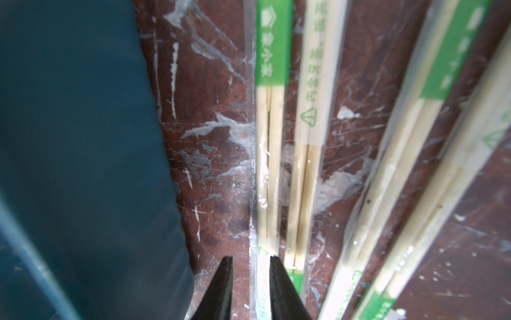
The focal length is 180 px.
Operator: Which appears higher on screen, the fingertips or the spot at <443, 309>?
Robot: In the camera image, the fingertips appear higher than the spot at <443, 309>.
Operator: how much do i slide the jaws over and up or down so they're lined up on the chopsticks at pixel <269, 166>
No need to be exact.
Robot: Just 0 in right and 2 in up.
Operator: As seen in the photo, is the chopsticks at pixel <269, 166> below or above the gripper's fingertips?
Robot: The chopsticks at pixel <269, 166> appears above the gripper's fingertips in the photo.
